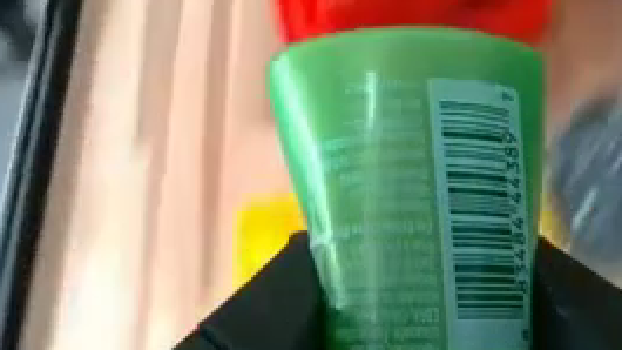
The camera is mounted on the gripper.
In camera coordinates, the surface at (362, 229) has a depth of 8.6 centimeters.
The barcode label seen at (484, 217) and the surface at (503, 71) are 1.9 centimeters apart.
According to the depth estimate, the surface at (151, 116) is 57.8 centimeters from the camera.
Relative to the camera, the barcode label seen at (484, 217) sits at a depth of 8.6 centimeters.
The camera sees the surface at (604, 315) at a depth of 7.8 centimeters.
